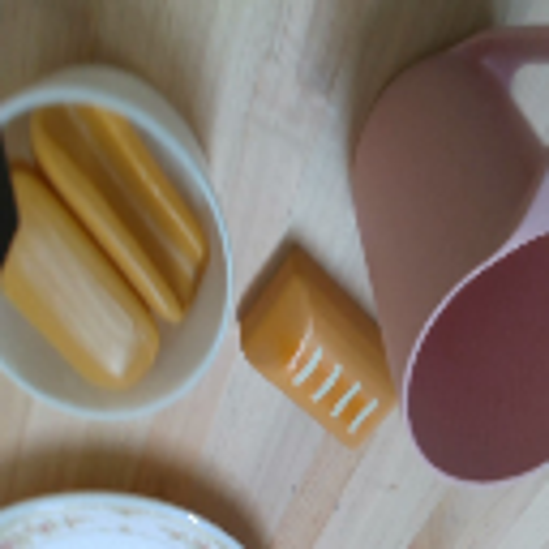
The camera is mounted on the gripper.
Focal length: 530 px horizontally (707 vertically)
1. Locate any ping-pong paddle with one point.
I'd need a view that shows the ping-pong paddle, and this one doesn't.
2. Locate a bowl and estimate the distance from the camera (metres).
212,268, 0.222 metres
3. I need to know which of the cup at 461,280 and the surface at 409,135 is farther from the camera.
I'd go with the surface at 409,135.
